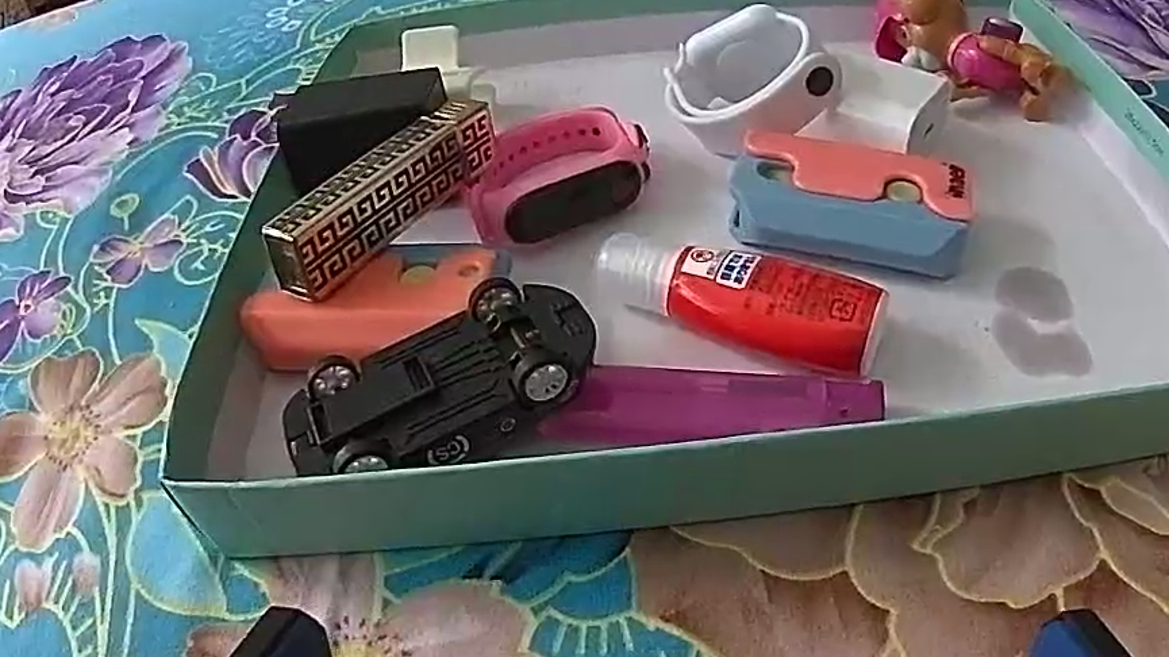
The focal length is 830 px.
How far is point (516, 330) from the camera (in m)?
0.188
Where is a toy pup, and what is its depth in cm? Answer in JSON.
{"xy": [964, 52], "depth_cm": 28.1}
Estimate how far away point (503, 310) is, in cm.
19.0
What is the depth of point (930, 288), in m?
0.225
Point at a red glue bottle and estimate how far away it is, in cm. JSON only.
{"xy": [768, 295], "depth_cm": 19.7}
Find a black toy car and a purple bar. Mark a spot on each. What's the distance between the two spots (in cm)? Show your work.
Black toy car: at (443, 376), depth ≈ 17.9 cm
Purple bar: at (720, 403), depth ≈ 19.0 cm
Gap across the image ≈ 6.2 cm
Depth gap = 19.0 - 17.9 = 1.1 cm
Distance = √(gap across the image² + depth gap²) = √(6.2² + 1.1²) = 6.3 cm
